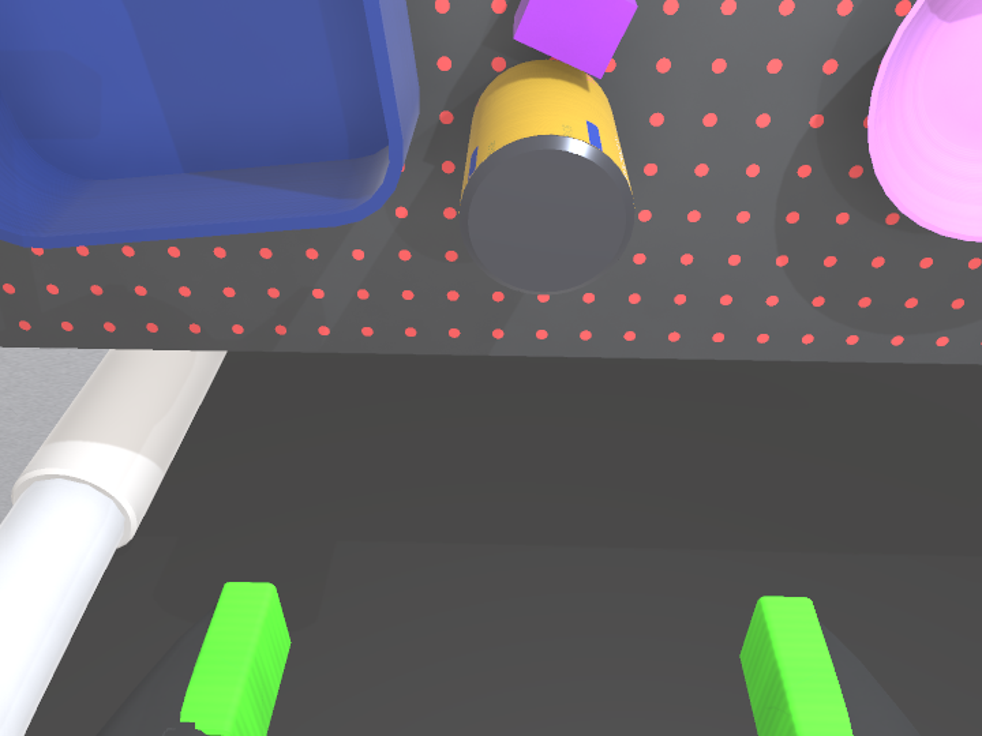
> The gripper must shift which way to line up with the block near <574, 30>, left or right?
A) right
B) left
A)
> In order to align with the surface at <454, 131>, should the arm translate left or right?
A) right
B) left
B)
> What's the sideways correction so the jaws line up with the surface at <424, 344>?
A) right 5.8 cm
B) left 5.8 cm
B)
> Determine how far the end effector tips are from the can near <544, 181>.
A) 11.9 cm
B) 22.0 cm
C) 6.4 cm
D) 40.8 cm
B)
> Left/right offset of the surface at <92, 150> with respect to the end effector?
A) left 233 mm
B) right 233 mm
A)
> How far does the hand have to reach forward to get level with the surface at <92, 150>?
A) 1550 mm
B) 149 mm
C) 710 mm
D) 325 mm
D)
